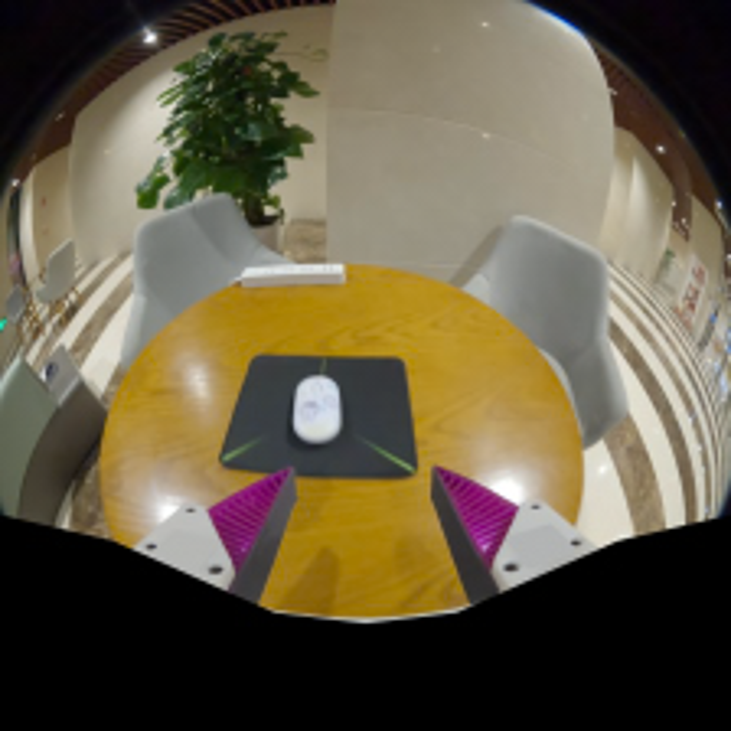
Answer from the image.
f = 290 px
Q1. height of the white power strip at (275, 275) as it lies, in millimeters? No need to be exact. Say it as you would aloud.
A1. Twenty-eight millimetres.

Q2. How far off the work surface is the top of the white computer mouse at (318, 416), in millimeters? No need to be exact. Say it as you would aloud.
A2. Twenty-seven millimetres.

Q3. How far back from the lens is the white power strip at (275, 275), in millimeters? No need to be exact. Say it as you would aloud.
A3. Five hundred ninety-six millimetres.

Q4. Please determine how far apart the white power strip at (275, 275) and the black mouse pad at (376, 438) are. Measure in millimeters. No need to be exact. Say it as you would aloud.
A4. Four hundred thirty-seven millimetres.

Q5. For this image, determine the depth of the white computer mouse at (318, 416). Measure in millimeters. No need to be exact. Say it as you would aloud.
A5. Three hundred forty-four millimetres.

